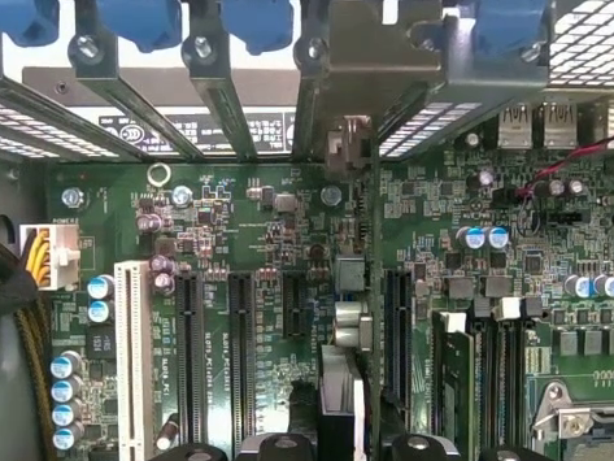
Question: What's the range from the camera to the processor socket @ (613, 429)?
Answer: 20.6cm

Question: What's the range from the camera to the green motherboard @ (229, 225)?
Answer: 20.2cm

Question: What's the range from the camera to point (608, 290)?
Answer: 20.5cm

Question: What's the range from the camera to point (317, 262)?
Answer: 20.4cm

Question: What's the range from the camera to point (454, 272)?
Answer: 20.6cm

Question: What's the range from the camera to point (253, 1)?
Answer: 8.3cm

